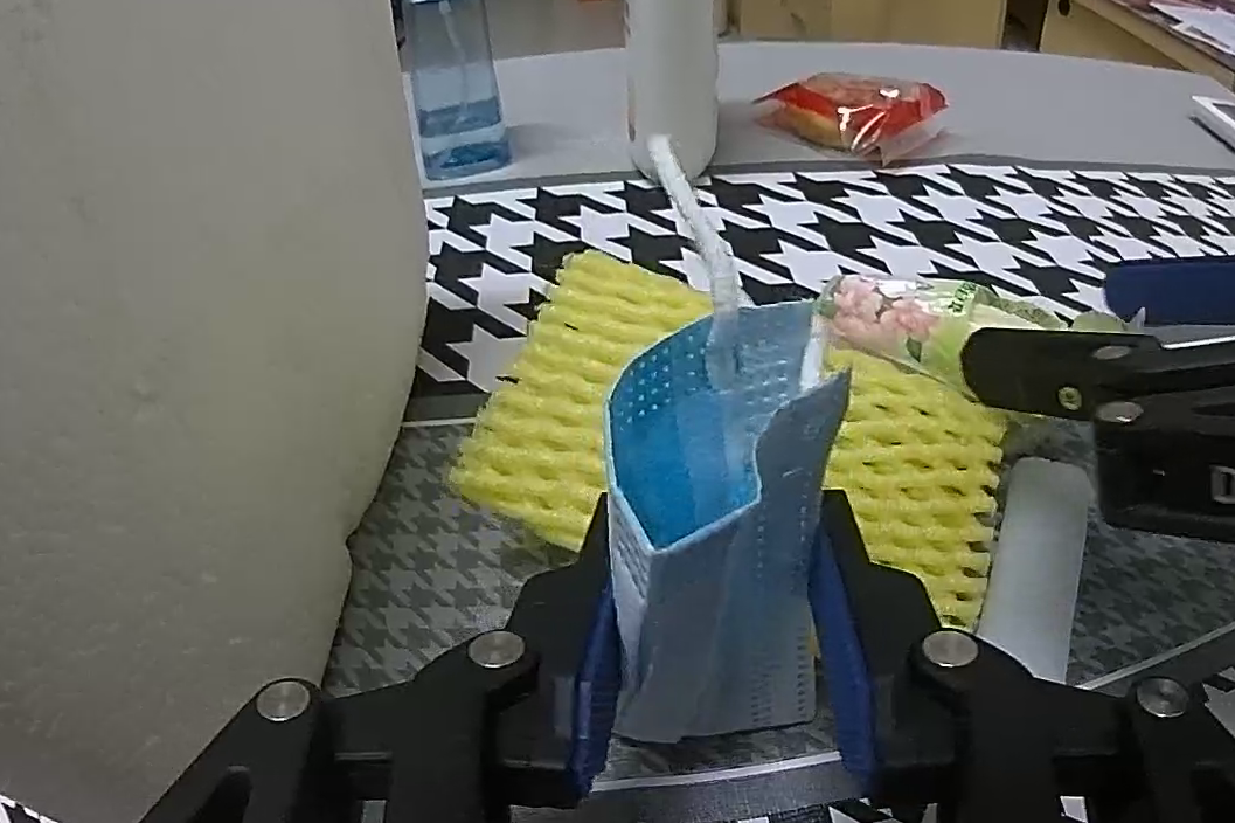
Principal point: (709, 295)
Give the 3D coordinates of the white foam strip relative to the camera origin, in millimeters, with the axis convention x right, y down, z forward. 73, 55, 148
how far is the red snack packet from the camera along each axis (x right, y down, z forward)? give three numbers in millimeters. 60, -99, 307
Taking the camera as the origin, where is the blue spray bottle? Express it as x, y, z in millimeters along x right, y down, z forward. -111, -108, 269
What is the position of the folded blue face mask expressed in the camera frame? Axes: x right, y down, z forward. Answer in millimeters. -1, 26, 84
